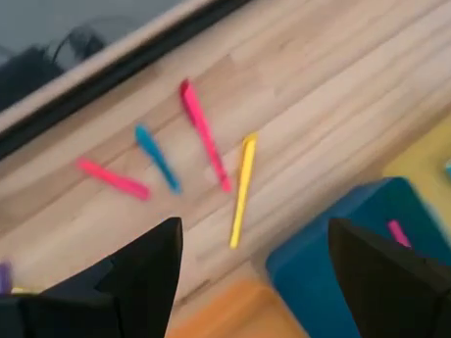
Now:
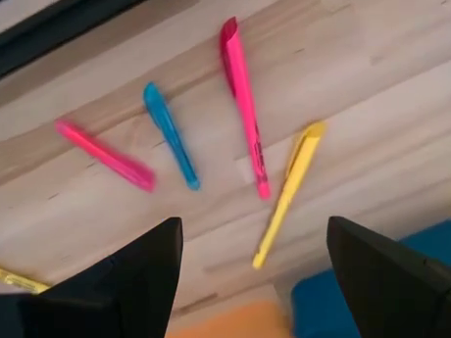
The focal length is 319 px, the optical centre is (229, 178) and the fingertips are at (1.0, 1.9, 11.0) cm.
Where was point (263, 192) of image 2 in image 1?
[226, 188]
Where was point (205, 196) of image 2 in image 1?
[186, 198]
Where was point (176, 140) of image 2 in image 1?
[162, 160]
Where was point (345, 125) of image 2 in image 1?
[271, 133]
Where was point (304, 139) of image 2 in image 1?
[246, 145]
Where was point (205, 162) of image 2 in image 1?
[183, 172]
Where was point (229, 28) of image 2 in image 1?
[185, 85]
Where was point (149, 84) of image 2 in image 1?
[138, 126]
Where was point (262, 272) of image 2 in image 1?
[239, 252]
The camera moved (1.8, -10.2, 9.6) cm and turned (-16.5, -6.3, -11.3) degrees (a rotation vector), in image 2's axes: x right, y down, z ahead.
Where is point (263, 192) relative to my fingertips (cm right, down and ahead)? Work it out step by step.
In image 1: (226, 188)
Lens distortion: small
Corrected for the turn = (226, 188) rotated by (16.5, 6.3, 11.3) degrees = (269, 97)
Shift in y = 97 - 192 = -95 px
Pixels from centre = 97 - 178 = -81 px
Depth = (focal length * move down - pixels from centre * move ahead) / shift = (319 * (-10.2) - (-81) * 9.6) / (-95) = (-3253.8 - (-777.6)) / (-95) = -2476.2 / (-95) = 26.1 cm
Right of the camera = (x - centre x) * depth / focal length = (263 - 229) * 26.1 / 319 = 2.8 cm
Down from the camera = (y - centre y) * depth / focal length = (192 - 178) * 26.1 / 319 = 1.1 cm
From the fingertips = (right, down, depth) - fingertips = (2.8, 1.1, 26.1) - (1.0, 1.9, 11.0) = (1.8, -0.8, 15.1) cm
Between the fingers? no
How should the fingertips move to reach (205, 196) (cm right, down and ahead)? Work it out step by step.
In image 1: (186, 198)
Lens distortion: small
Corrected for the turn = (186, 198) rotated by (16.5, 6.3, 11.3) degrees = (227, 100)
Shift in y = 100 - 196 = -96 px
Pixels from centre = 100 - 178 = -78 px
Depth = (focal length * move down - pixels from centre * move ahead) / shift = (319 * (-10.2) - (-78) * 9.6) / (-96) = (-3253.8 - (-748.8)) / (-96) = -2505 / (-96) = 26.1 cm
Right of the camera = (x - centre x) * depth / focal length = (205 - 229) * 26.1 / 319 = -2.0 cm
Down from the camera = (y - centre y) * depth / focal length = (196 - 178) * 26.1 / 319 = 1.5 cm
From the fingertips = (right, down, depth) - fingertips = (-2.0, 1.5, 26.1) - (1.0, 1.9, 11.0) = (-3.0, -0.4, 15.1) cm
Between the fingers? no
